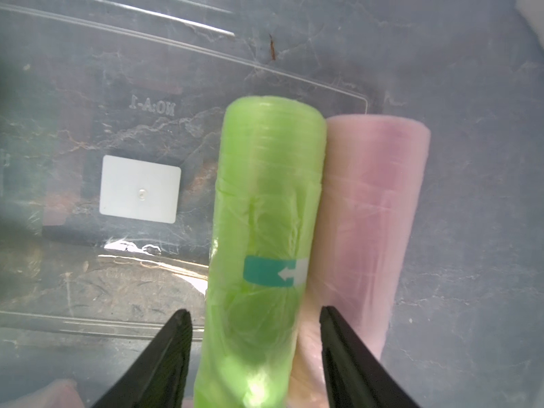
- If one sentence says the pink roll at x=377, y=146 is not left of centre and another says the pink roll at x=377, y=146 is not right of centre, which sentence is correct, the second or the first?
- The first
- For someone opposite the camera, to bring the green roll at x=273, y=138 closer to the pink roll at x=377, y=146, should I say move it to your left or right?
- Left
